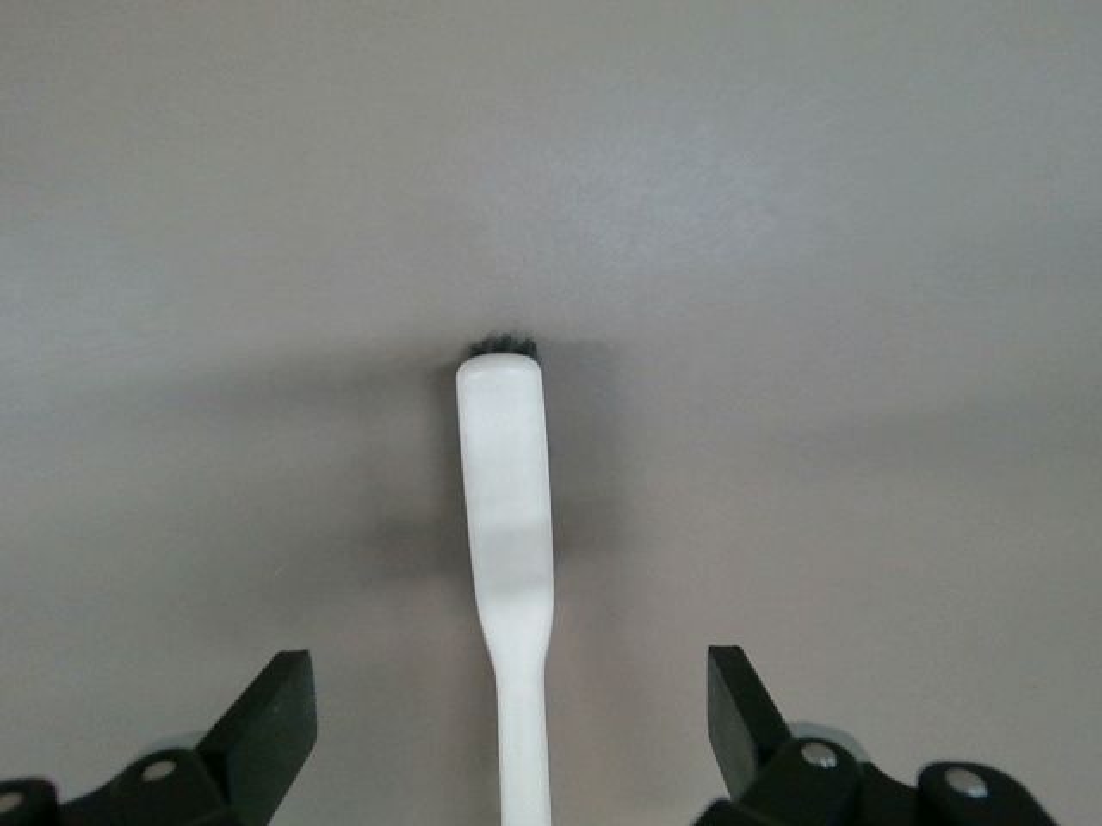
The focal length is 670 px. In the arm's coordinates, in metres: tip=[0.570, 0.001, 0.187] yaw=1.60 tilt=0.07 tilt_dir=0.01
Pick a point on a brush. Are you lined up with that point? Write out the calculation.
Brush: at (507, 499)
Spot straight below the gripper: (529, 485)
Gap right in the image ≈ -0.011 m
Gap up in the image ≈ -0.006 m
Image right, in the arm's axes = (cos(yaw), sin(yaw)) = (cos(1.60), sin(1.60)) = (-0.029, 1.000)
Image up, in the arm's axes = (-sin(yaw), cos(yaw)) = (-1.000, -0.029)
Move = gap right × image right + gap up × image up = -0.011 × (-0.029, 1.000) + (-0.006) × (-1.000, -0.029) = (0.006, -0.011) m
New position = tip + move = (0.570, 0.001) + (0.006, -0.011) = (0.576, -0.010) m
Distance to move = √(0.006² + (-0.011)²) = 0.013 m
Lined up (within 0.02 m)? 0.013 < 0.02, so yes
